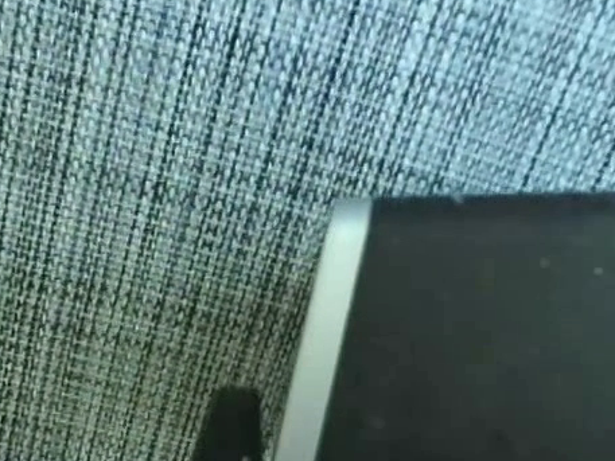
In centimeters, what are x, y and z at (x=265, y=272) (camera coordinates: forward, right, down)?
(24.0, -1.0, 1.0)

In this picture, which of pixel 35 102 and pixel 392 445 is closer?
pixel 392 445

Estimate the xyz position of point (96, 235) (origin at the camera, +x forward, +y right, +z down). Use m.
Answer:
(0.238, -0.050, 0.002)

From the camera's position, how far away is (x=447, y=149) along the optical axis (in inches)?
8.88

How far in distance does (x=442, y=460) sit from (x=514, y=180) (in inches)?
4.11

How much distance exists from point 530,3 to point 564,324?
0.096 m

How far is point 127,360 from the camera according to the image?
0.827 ft

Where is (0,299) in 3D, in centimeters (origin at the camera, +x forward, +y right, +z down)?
(24.6, -7.6, 1.7)

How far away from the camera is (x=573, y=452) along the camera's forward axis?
0.452 ft

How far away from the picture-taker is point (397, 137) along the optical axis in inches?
8.85

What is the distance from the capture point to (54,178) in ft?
0.763

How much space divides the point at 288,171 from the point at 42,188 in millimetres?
58

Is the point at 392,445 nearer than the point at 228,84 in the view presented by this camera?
Yes

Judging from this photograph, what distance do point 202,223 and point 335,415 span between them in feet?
0.346

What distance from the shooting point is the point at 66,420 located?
0.261 metres

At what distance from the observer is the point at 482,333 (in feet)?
0.458

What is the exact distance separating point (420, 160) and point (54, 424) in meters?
0.120

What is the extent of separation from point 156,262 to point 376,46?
0.243ft

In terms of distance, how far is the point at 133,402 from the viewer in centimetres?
25.7

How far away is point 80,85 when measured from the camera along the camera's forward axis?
0.732 ft
